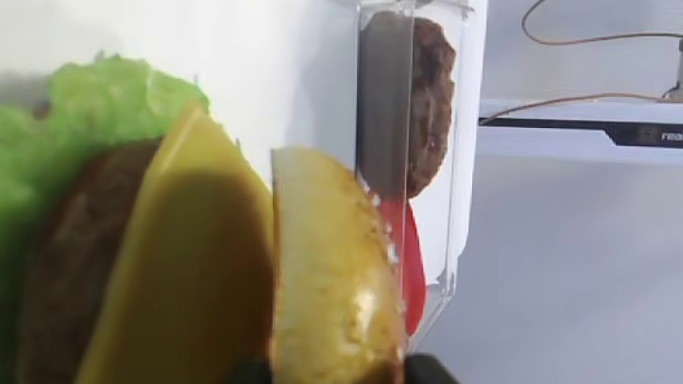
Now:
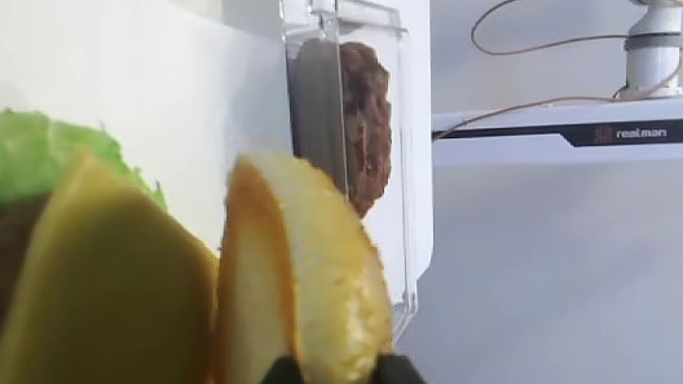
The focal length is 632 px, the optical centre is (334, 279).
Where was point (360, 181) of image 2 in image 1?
[421, 158]
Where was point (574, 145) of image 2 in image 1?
[617, 143]
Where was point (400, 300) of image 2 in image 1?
[436, 282]
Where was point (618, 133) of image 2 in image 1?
[664, 135]
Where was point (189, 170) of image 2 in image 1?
[259, 132]
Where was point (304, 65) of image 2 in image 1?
[374, 37]
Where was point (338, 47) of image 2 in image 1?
[413, 20]
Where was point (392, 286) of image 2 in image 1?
[428, 268]
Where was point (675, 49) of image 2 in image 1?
out of view
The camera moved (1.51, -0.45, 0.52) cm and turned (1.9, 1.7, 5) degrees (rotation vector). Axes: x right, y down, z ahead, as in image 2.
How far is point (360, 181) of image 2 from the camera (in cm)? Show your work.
Match in image 1: (421, 158)
Lens distortion: small
With the camera's turn undone = (421, 158) rotated by (-1.9, -1.7, -5) degrees = (392, 174)
Parallax in x = 392 - 360 = 32 px
Pixels from centre = 392 - 334 = 58 px
Depth = (focal length × move right - pixels from centre × move ahead) / parallax = (632 × 1.51 - 58 × 0.52) / 32 = (954.32 - 30.16) / 32 = 924.16 / 32 = 28.9 cm
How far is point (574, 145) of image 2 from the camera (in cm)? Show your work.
Match in image 1: (617, 143)
Lens distortion: small
With the camera's turn undone = (617, 143) rotated by (-1.9, -1.7, -5) degrees = (581, 143)
Parallax in x = 581 - 574 = 7 px, too small to triangulate
Estimated depth ≈ 111.6 cm
